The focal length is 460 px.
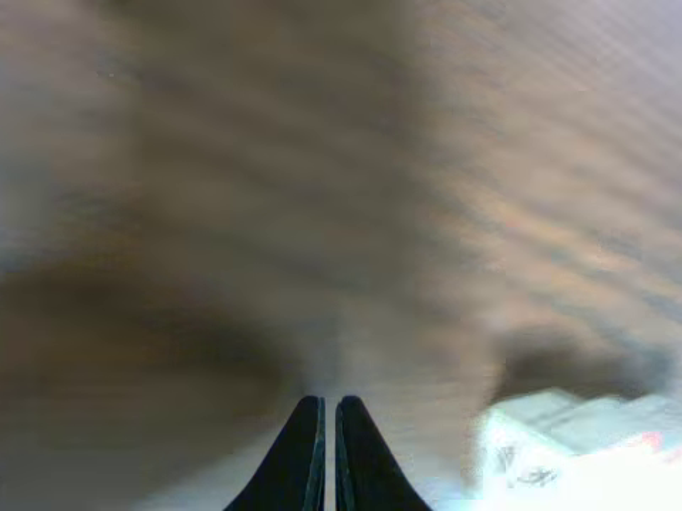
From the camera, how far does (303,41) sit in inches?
3.69

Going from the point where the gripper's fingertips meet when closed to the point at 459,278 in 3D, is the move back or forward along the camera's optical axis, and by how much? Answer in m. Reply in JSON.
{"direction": "forward", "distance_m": 0.027}

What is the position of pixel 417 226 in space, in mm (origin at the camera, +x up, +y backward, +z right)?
(7, -113, 18)

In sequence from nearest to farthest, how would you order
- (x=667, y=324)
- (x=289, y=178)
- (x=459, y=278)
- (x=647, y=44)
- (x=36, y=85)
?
(x=36, y=85) < (x=289, y=178) < (x=459, y=278) < (x=647, y=44) < (x=667, y=324)

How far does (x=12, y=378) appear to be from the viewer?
0.075 metres

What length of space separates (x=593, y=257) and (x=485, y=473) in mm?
75

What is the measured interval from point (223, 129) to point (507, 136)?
0.254 ft

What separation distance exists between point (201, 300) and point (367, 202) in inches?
1.67

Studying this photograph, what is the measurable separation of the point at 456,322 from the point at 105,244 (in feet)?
0.283

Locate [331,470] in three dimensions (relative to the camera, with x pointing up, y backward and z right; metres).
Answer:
(-0.051, -0.108, -0.002)

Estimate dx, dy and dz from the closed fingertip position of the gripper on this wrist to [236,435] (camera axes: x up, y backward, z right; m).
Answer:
(-0.004, -0.001, -0.018)

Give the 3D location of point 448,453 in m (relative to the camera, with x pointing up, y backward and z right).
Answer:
(-0.055, -0.127, 0.029)

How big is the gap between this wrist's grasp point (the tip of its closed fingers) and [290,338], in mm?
18

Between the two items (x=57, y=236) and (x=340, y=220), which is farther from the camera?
(x=340, y=220)

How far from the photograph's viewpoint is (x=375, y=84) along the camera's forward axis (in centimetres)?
10.3

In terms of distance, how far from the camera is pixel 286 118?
0.308 feet

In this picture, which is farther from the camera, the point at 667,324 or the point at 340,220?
the point at 667,324

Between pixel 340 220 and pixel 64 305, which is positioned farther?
pixel 340 220

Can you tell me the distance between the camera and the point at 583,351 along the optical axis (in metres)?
0.152

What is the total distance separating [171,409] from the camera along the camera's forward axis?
3.49 inches

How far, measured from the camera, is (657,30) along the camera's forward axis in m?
0.153

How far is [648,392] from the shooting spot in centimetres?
17.6

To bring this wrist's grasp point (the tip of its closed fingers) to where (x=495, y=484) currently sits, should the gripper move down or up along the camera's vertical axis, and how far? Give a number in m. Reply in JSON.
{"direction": "down", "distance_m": 0.031}

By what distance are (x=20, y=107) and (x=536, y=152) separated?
0.399 feet

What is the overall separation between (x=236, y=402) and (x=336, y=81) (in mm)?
71

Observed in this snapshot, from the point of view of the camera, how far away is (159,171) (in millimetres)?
83

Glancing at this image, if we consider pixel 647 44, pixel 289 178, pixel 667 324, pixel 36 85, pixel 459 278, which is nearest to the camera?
pixel 36 85
